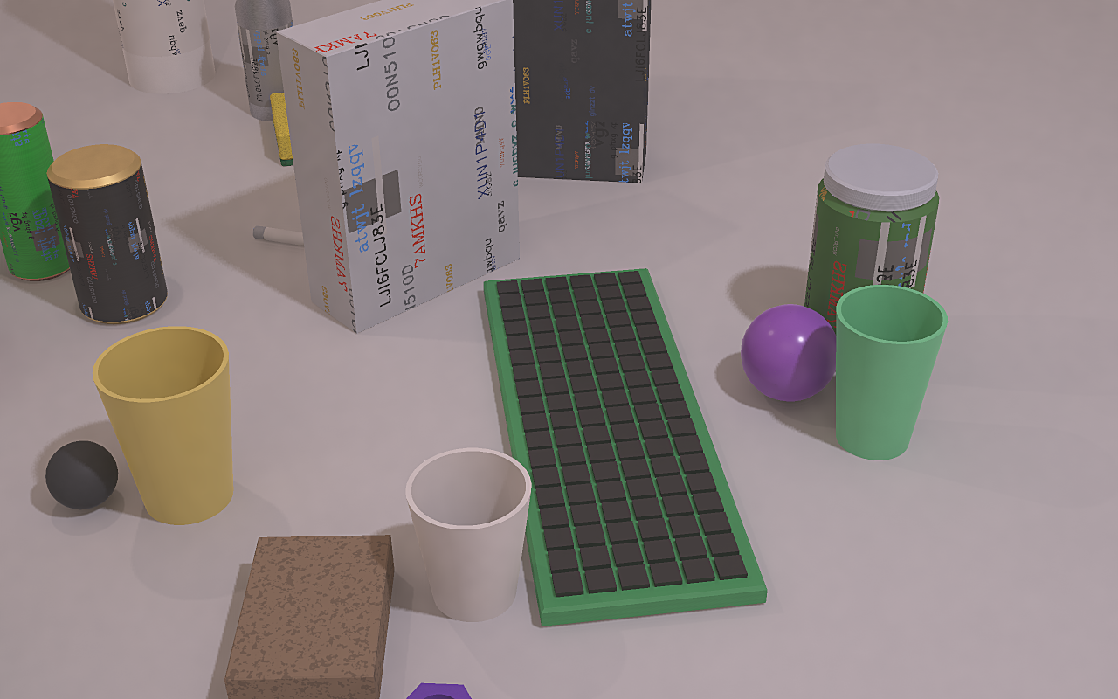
Looking through the camera, the box located at (x=403, y=151) is about 97 cm away.
The spot at pixel (x=154, y=93) lies at a distance from the box located at (x=403, y=151) of about 52 cm.
Measured from the camera, the farther of the can located at (x=108, y=232) and the cup located at (x=473, y=553) is the can.
